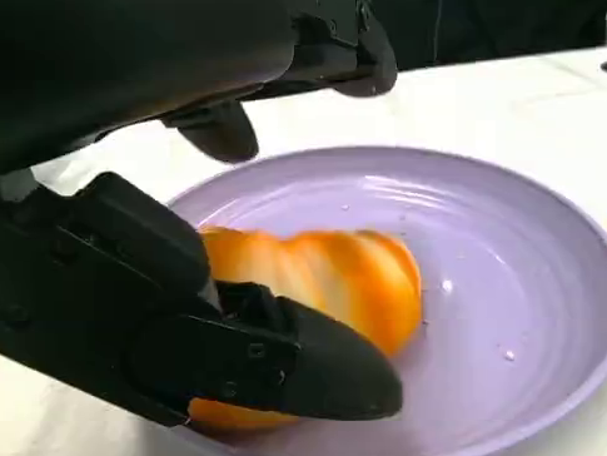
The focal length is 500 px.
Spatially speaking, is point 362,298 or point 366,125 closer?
point 362,298

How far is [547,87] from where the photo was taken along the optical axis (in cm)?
42.4

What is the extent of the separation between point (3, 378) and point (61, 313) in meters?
0.147

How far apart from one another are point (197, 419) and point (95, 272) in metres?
0.079

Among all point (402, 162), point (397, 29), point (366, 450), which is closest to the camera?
point (366, 450)

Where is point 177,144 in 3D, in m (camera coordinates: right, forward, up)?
(-0.102, 0.396, 0.068)

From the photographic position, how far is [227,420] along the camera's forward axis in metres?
0.147

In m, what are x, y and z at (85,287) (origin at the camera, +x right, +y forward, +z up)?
(-0.036, 0.083, -0.010)

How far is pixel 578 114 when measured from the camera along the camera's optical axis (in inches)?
14.40

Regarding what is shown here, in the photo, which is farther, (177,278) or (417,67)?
(417,67)

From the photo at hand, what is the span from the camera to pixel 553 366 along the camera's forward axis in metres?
0.168

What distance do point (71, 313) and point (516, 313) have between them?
16.6 cm

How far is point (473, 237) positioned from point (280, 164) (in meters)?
0.112

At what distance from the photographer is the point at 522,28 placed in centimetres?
75.2

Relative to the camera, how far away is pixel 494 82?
44.8cm

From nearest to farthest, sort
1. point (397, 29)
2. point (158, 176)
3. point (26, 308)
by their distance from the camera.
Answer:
point (26, 308) → point (158, 176) → point (397, 29)

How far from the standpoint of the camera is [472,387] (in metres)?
0.169

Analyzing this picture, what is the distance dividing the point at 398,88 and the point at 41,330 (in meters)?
0.425

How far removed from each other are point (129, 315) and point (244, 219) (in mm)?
179

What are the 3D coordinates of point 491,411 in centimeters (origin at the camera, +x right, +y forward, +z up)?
(6.0, 16.1, -5.9)

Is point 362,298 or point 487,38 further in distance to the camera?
point 487,38

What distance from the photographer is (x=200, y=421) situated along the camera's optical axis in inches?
5.72

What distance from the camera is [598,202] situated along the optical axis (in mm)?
263
